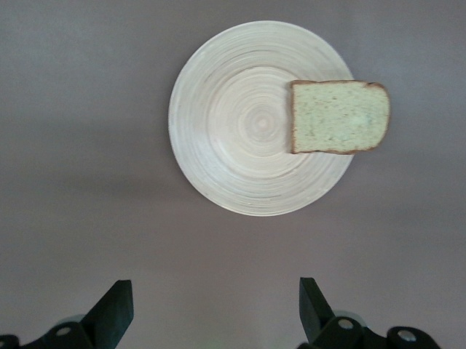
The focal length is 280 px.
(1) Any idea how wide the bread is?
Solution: Maybe 14.1 centimetres.
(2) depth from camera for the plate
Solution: 46.5 centimetres or so.
